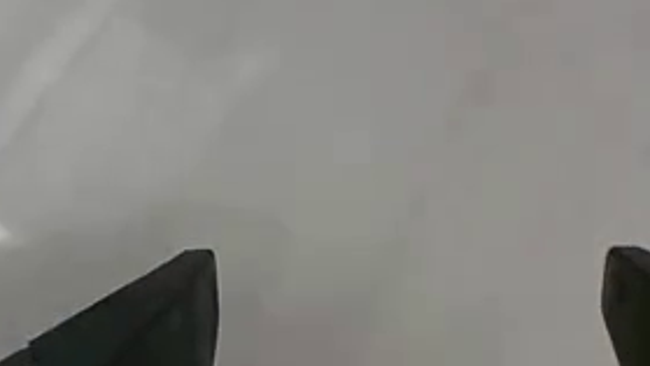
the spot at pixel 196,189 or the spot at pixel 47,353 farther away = spot at pixel 196,189
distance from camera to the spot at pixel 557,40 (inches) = 6.9
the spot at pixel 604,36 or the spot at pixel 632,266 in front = spot at pixel 632,266
